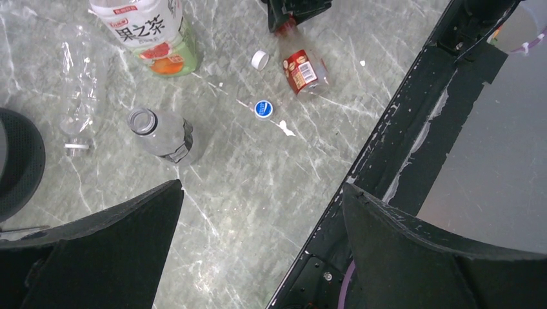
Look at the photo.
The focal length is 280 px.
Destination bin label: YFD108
1. Estimate the distance between the camera and the blue cap at (262, 109). [centimetres] A rough figure will do. Tell me briefly.
Maybe 45 centimeters.
2. the depth at point (540, 119), in centimetres? A rough figure will do. Answer in a sentence.
It's about 45 centimeters away.
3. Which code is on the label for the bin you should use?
YFD108
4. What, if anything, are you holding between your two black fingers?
Nothing
5. Determine whether point (17, 110) or point (135, 118) is closer to the camera. Answer in a sentence.
That would be point (135, 118).
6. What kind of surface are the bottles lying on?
A grey marble-patterned surface
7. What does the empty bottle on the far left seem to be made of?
It seems to be made of clear plastic.
8. Distance of point (191, 89) from the lens, in centimetres? A rough figure will do. Tell me briefly.
Roughly 47 centimeters.
